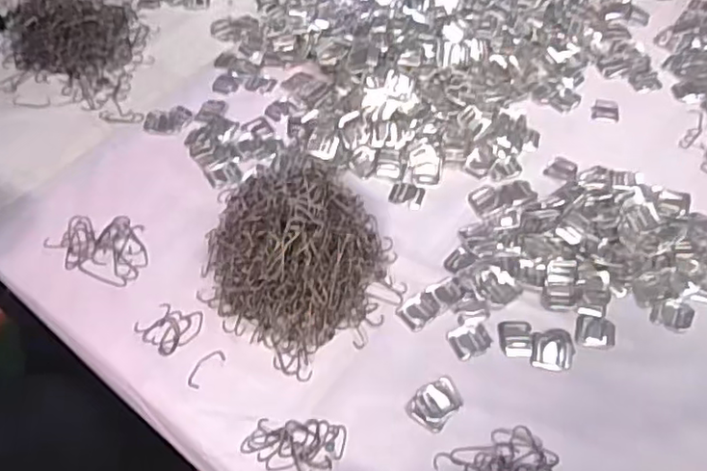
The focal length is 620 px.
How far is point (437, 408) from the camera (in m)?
0.528
